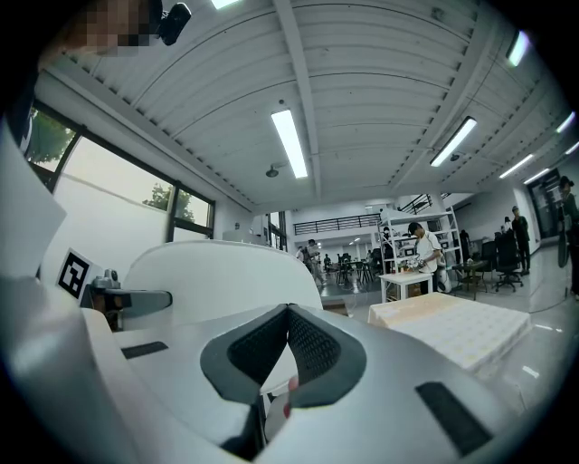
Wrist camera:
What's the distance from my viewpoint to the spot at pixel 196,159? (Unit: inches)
I'd say 67.4 in.
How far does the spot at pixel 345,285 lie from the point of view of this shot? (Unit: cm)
It's roughly 384.0 cm from the lens.
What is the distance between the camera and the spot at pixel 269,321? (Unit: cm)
Estimated at 8.3 cm.
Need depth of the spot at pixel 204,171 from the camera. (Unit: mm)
The camera is 1901 mm from the spot at pixel 204,171.
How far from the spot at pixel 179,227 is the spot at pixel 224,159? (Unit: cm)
Best guess: 128.7 cm.
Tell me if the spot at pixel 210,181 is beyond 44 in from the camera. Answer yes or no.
Yes.
